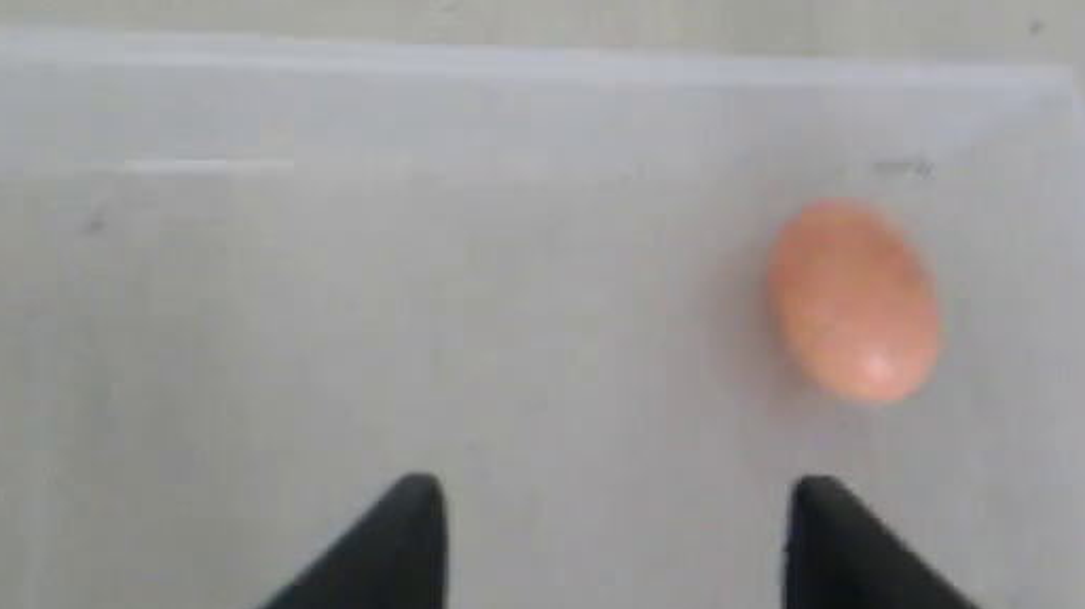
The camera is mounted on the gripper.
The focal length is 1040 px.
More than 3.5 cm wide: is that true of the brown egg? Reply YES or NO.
YES.
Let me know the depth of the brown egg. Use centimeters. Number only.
27.5
